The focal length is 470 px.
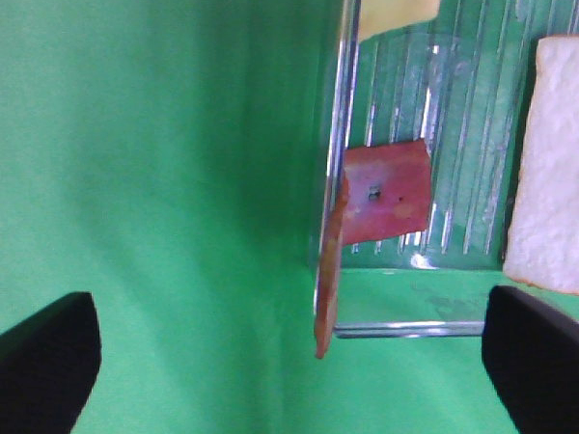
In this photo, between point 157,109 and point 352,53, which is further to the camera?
point 157,109

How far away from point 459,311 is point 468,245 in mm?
45

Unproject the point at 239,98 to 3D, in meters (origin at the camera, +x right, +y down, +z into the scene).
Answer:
(-0.021, -0.049, 0.195)

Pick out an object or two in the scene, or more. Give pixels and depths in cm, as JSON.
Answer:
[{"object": "tray wall", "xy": [342, 103], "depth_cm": 15.7}, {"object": "bacon", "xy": [380, 194], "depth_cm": 21.2}]

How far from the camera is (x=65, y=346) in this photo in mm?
105

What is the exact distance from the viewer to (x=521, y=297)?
11.0 centimetres

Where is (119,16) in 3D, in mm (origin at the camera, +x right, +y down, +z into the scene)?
(-65, -76, 180)

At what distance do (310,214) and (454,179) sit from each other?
69 millimetres

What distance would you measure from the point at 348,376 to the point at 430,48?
159 millimetres

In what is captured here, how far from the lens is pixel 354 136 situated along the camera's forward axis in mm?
206

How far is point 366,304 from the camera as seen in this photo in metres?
0.194

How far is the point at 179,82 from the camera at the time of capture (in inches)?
7.46

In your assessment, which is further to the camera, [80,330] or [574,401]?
[80,330]

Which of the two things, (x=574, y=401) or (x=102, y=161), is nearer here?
(x=574, y=401)

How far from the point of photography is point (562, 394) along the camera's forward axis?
93mm

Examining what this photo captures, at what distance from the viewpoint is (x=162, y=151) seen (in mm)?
195

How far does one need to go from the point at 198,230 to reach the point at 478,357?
0.158 meters

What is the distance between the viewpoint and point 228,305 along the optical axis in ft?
0.717
